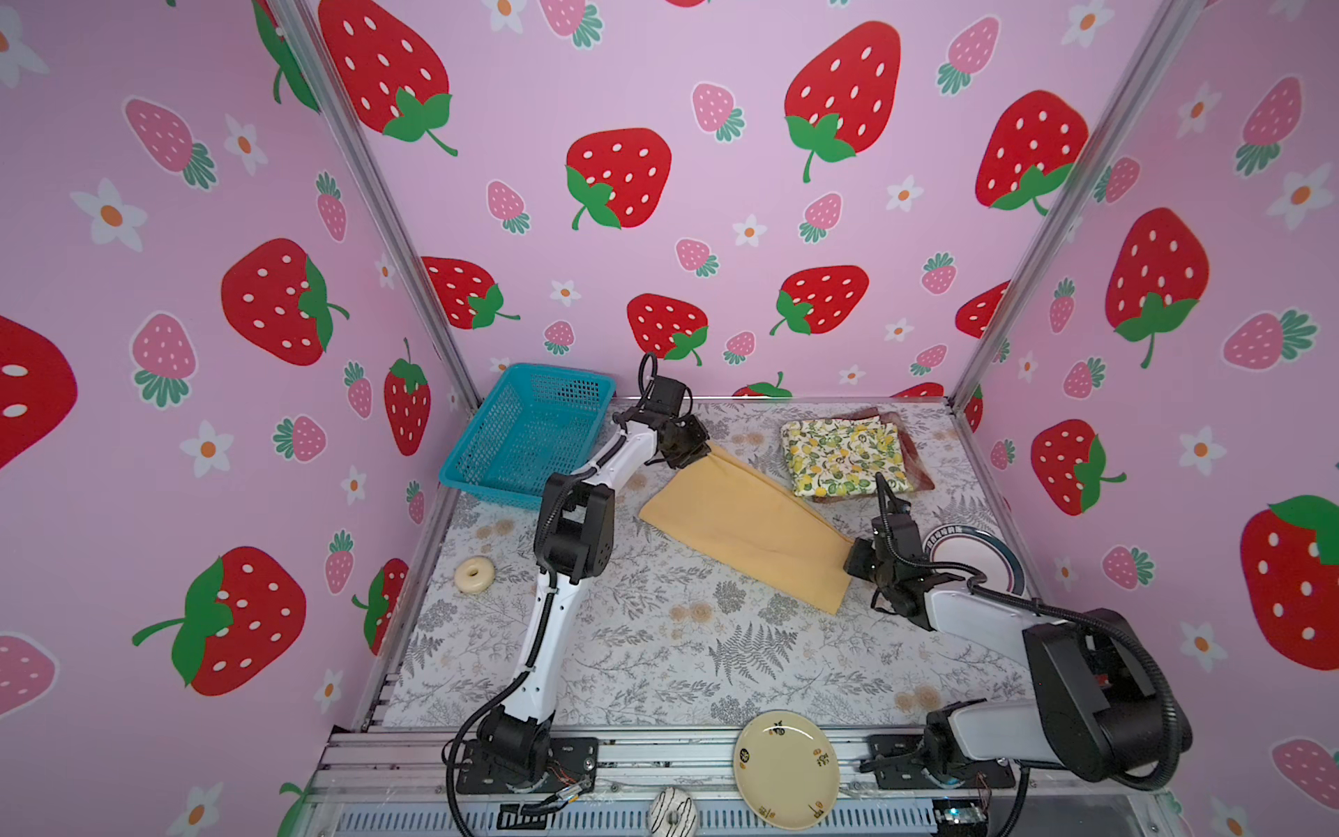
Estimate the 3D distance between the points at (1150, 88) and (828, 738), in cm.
108.5
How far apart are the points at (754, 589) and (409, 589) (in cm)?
66.2
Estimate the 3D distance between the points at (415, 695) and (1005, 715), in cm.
83.8
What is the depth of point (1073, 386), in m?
0.906
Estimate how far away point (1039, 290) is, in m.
1.002
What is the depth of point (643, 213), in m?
0.934
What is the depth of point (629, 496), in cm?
107.3
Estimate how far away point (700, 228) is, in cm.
95.6
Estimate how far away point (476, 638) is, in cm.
88.1
